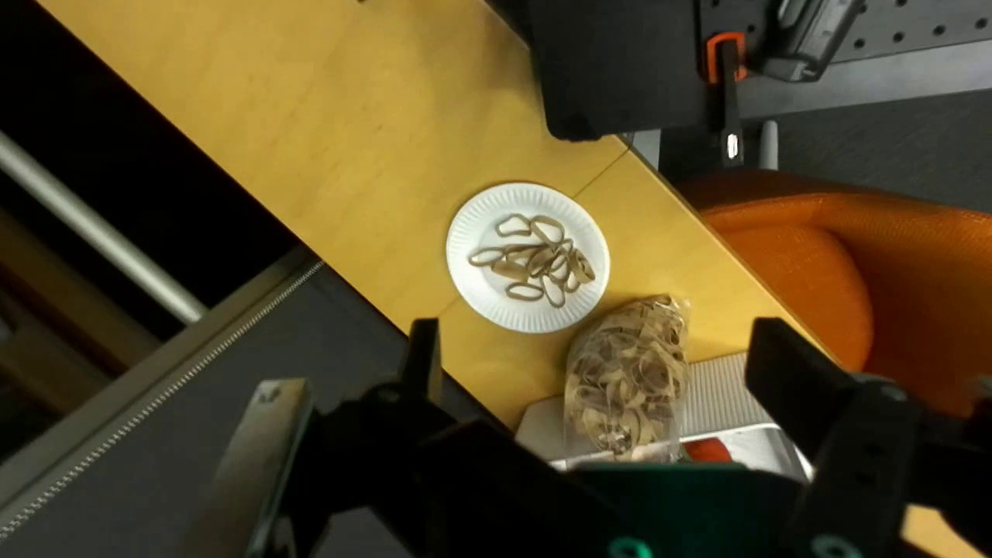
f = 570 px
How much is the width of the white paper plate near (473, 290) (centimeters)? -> 23.1 cm
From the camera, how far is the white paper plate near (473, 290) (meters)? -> 0.836 m
